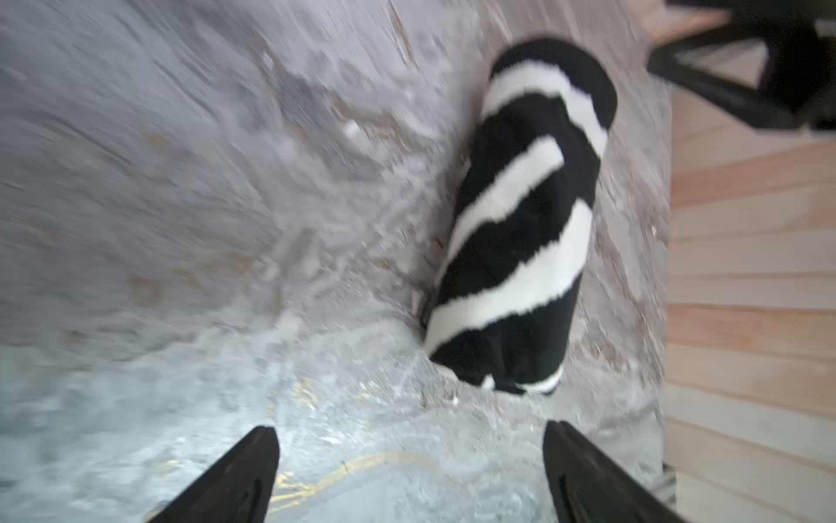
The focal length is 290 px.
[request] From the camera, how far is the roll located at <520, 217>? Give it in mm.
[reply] 207 millimetres
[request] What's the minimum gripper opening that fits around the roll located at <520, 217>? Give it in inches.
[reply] 4.2 inches
